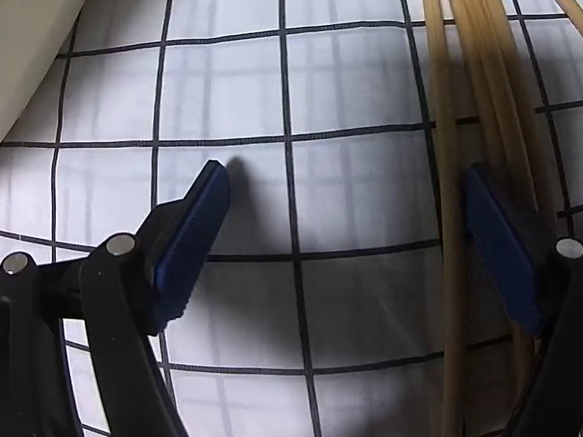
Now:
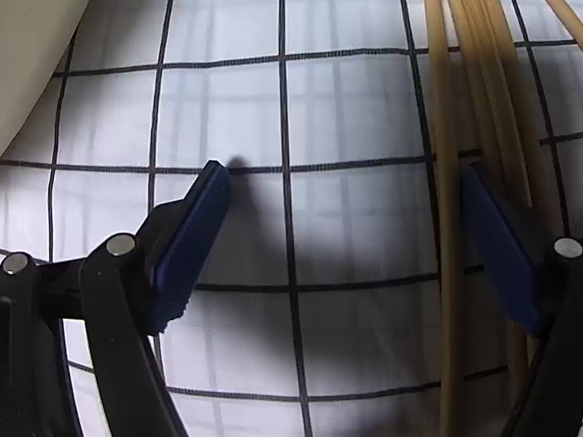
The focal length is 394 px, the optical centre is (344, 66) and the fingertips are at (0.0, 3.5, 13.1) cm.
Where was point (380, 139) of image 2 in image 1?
[379, 107]
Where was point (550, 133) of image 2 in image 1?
[545, 102]
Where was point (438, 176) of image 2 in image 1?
[437, 143]
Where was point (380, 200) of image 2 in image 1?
[381, 166]
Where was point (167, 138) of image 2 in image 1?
[170, 112]
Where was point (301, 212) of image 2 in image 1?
[302, 180]
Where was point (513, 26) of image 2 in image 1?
[506, 0]
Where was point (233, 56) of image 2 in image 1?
[234, 31]
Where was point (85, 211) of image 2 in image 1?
[88, 188]
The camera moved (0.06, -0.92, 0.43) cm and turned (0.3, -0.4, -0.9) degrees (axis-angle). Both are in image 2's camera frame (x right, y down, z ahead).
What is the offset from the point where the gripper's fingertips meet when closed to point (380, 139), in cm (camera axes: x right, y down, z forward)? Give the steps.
In image 1: (379, 107)
Lens distortion: small
With the camera's turn undone = (379, 107) rotated by (-0.3, 0.4, 0.9) degrees = (381, 110)
Disparity in y = 110 - 139 = -29 px
Pixels from centre = 110 - 66 = 44 px
Depth = (focal length * move down - pixels from centre * move ahead) / disparity = (394 * (-0.92) - 44 * 0.43) / (-29) = (-362.48 - 18.92) / (-29) = -381.4 / (-29) = 13.2 cm
Right of the camera = (x - centre x) * depth / focal length = (380 - 344) * 13.2 / 394 = 1.2 cm
Down from the camera = (y - centre y) * depth / focal length = (139 - 66) * 13.2 / 394 = 2.4 cm
From the fingertips = (right, down, depth) - fingertips = (1.2, 2.4, 13.2) - (0.0, 3.5, 13.1) = (1.2, -1.1, 0.1) cm
Between the fingers? yes
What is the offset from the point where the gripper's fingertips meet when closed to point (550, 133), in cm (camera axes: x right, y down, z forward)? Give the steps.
In image 1: (545, 102)
Lens distortion: too large to triangulate
Depth by eye ≈ 12.8 cm
Right of the camera ≈ 7.5 cm
Down from the camera ≈ 2.5 cm
From the fingertips = (right, down, depth) - fingertips = (7.5, 2.5, 12.8) - (0.0, 3.5, 13.1) = (7.5, -1.0, -0.3) cm
Between the fingers? no
